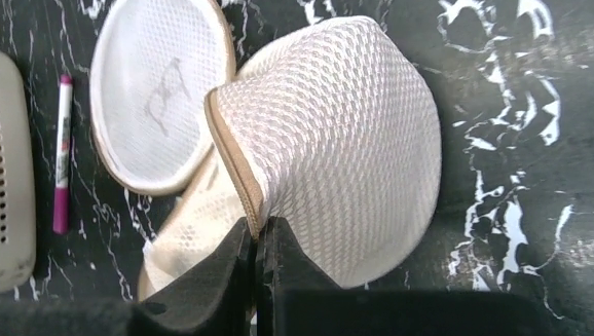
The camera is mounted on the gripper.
If you measured straight from the point at (x=458, y=239) to the point at (x=237, y=119) with a ruler, what would you get?
162 millimetres
Camera distance of the point at (x=458, y=239)?
252 millimetres
is the point at (x=373, y=244) nearer to camera compared to the point at (x=288, y=21)
(yes/no)
Yes
What's the z-distance of the point at (x=476, y=197) from the camera?
247 millimetres
